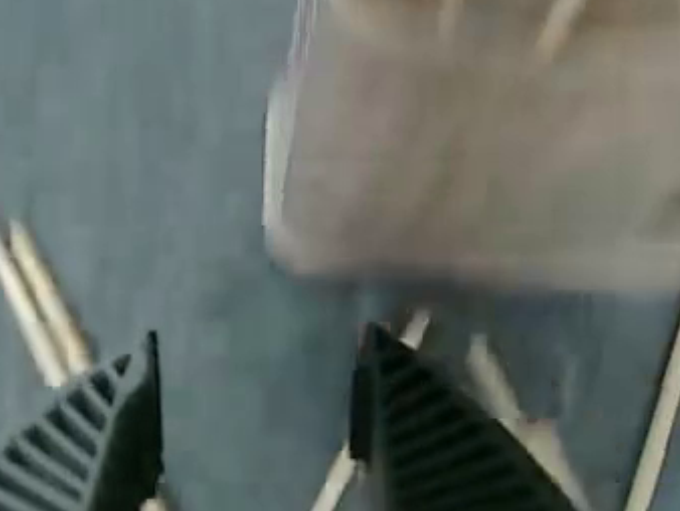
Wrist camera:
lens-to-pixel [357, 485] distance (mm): 260
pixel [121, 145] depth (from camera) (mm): 257
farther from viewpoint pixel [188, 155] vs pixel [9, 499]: pixel [188, 155]
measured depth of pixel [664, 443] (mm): 274
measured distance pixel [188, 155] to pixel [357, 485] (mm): 105
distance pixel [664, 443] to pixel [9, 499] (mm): 224
